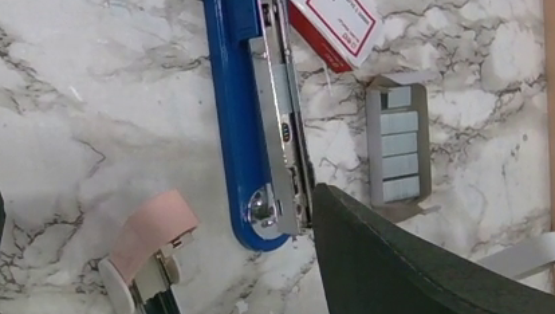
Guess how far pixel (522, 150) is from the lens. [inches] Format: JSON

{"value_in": 17.9}

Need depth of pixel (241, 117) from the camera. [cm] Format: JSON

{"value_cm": 28.2}

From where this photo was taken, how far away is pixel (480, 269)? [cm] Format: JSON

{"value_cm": 9.9}

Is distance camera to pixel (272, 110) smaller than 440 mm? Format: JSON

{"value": true}

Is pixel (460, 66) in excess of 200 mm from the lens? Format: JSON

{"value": true}

